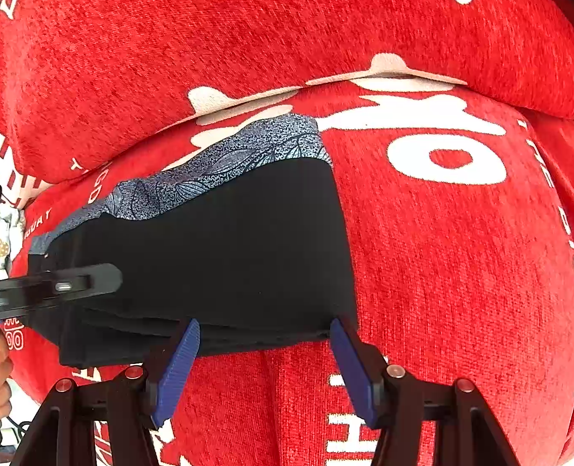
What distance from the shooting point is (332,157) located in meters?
0.209

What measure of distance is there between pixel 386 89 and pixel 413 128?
0.201 ft

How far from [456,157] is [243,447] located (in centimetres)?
29.1

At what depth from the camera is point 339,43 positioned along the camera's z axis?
178mm

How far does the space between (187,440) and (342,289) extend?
17.5 centimetres

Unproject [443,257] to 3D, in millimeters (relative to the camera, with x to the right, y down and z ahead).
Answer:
(112, 15, 158)

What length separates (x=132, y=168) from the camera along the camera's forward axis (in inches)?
11.74

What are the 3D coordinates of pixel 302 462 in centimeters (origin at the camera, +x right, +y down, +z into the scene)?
(1.5, 15.6, 12.4)

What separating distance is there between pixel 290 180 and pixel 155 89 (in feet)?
0.573

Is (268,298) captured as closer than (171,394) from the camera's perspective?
No

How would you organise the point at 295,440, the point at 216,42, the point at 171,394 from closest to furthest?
1. the point at 171,394
2. the point at 295,440
3. the point at 216,42

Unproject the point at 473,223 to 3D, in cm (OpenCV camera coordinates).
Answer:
(14.4, -1.1, 16.1)

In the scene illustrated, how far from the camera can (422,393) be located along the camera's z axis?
6.2 cm

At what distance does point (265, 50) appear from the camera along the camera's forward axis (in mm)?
186

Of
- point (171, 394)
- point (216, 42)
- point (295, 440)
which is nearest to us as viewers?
point (171, 394)

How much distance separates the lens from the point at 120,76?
0.185 metres

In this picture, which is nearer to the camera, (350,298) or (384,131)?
(350,298)

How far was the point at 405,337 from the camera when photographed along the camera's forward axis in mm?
147

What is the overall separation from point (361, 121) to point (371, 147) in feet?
0.114

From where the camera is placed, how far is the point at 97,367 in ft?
0.582

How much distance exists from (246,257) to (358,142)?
137 mm

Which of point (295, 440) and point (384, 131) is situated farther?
point (384, 131)

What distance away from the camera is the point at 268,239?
0.564 feet
